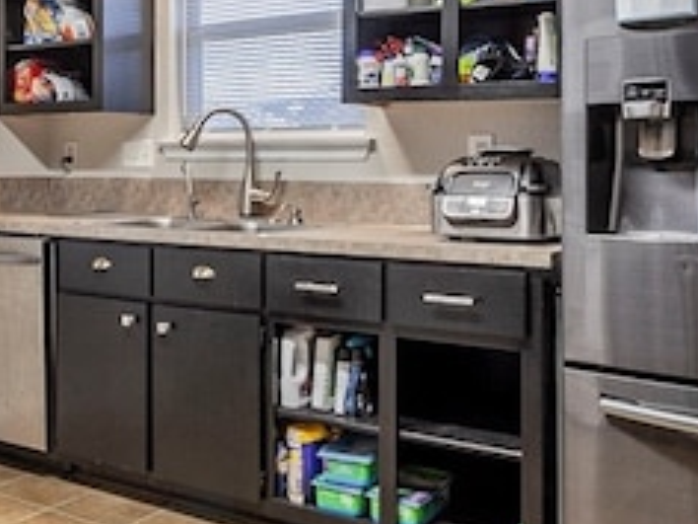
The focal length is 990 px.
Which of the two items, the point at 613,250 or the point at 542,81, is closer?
the point at 613,250

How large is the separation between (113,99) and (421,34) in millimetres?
1283

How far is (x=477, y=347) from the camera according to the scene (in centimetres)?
294

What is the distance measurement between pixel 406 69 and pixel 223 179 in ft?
3.36

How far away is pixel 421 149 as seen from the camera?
3.49m

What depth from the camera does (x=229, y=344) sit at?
320 cm

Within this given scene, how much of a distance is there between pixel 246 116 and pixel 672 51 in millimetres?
1981

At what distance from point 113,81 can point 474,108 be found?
1457 mm

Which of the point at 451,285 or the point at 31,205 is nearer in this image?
the point at 451,285

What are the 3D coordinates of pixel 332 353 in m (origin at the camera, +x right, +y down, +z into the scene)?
(-0.06, 0.27, 3.09)

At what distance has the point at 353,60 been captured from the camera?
3270mm

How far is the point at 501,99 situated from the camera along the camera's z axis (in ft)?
10.2

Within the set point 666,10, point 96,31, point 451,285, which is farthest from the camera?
point 96,31

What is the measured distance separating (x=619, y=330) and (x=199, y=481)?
1.56 metres

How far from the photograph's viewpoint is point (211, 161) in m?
3.94

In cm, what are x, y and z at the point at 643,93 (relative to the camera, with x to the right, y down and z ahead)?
(64, -38, 226)

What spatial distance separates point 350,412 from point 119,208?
1.63 m

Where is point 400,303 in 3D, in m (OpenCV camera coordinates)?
(0.14, 0.11, 2.90)

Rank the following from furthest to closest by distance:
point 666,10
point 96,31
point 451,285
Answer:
point 96,31 → point 451,285 → point 666,10

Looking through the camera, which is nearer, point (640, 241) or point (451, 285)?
point (640, 241)

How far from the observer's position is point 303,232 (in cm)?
316

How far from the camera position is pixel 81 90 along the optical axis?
3969 millimetres

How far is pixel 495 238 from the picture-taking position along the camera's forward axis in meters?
2.97
